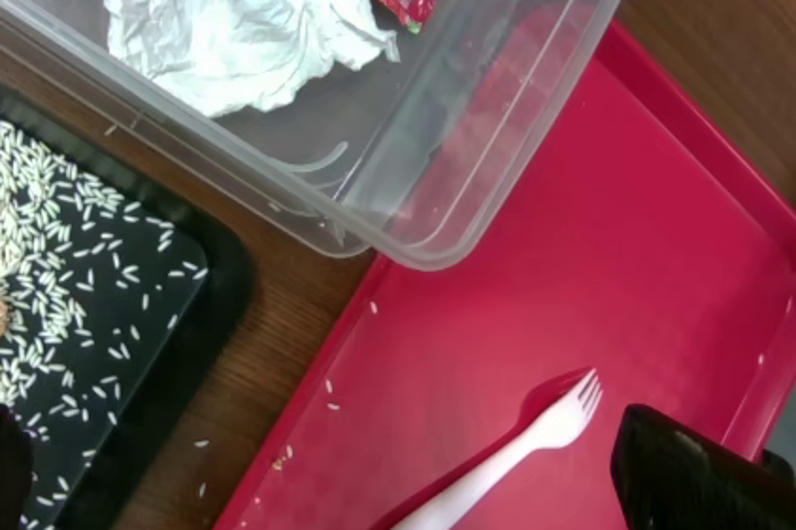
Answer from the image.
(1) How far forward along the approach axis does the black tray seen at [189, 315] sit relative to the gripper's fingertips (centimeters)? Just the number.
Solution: 15
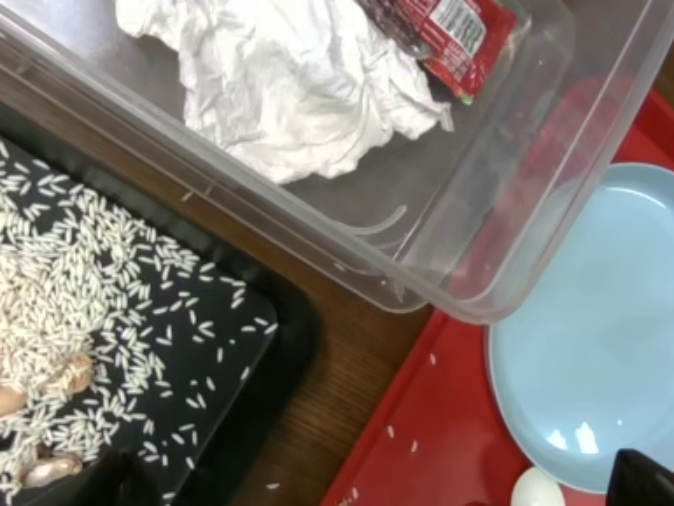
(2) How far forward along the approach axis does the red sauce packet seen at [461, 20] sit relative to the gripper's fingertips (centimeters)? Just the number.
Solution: 23
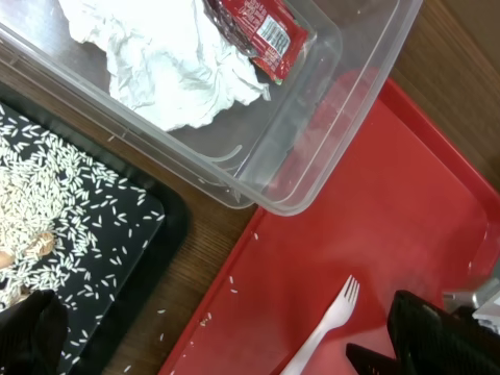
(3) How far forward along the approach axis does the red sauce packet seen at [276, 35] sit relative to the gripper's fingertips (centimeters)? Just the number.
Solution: 23
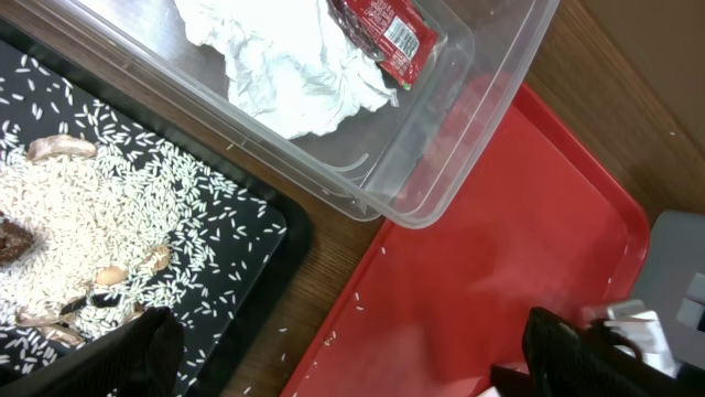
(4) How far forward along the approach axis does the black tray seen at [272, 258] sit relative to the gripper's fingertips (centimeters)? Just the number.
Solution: 15
